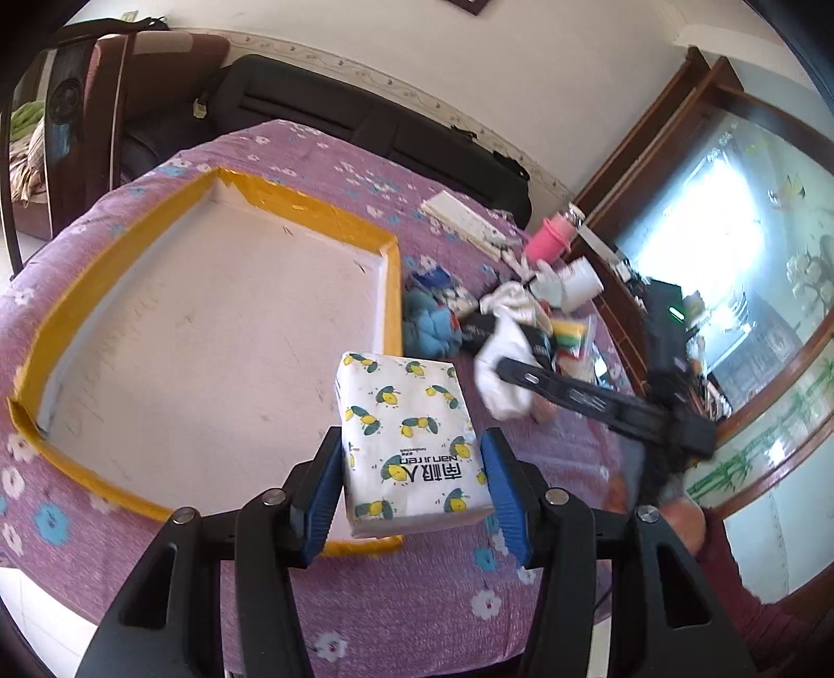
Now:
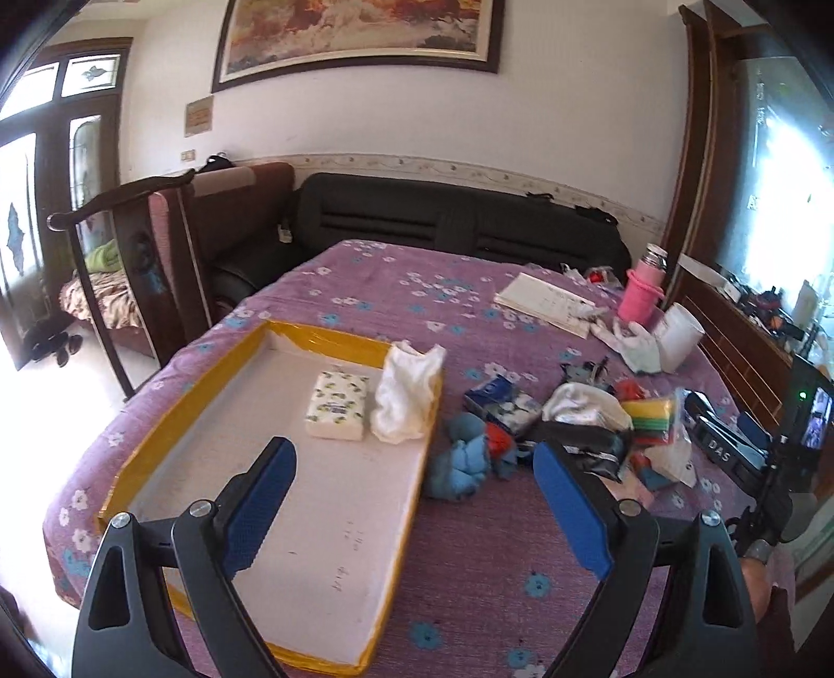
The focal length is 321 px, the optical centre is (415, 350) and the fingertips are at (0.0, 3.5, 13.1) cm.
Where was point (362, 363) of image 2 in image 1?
[311, 228]
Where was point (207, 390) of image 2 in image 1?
[142, 237]
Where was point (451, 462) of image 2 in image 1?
[419, 326]
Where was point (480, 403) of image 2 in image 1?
[425, 285]
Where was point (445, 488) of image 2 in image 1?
[416, 349]
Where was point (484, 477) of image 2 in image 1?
[448, 346]
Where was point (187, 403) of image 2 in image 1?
[119, 249]
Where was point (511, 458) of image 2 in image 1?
[458, 337]
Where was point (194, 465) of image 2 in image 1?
[129, 319]
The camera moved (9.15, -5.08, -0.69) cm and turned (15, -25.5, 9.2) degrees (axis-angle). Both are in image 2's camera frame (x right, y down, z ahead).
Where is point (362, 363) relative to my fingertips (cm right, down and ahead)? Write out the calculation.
Match in image 1: (311, 228)
Lens distortion: too large to triangulate
Depth ≈ 37.4 cm
Right of the camera = (x - centre x) × depth / focal length = (362 - 415) × 37.4 / 321 = -6.2 cm
Down from the camera = (y - centre y) × depth / focal length = (363 - 350) × 37.4 / 321 = 1.5 cm
Offset = (right, down, depth) - fingertips = (-6.2, 1.5, 37.4) - (0.0, 3.5, 13.1) = (-6.2, -2.0, 24.3) cm
Between the fingers? no
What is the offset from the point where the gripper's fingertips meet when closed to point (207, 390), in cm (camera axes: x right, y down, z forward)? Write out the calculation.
Match in image 1: (142, 237)
Lens distortion: too large to triangulate
Depth ≈ 28.0 cm
Right of the camera ≈ -21.5 cm
Down from the camera ≈ 4.1 cm
Offset = (right, down, depth) - fingertips = (-21.5, 4.1, 28.0) - (0.0, 3.5, 13.1) = (-21.5, 0.6, 14.9) cm
Between the fingers? no
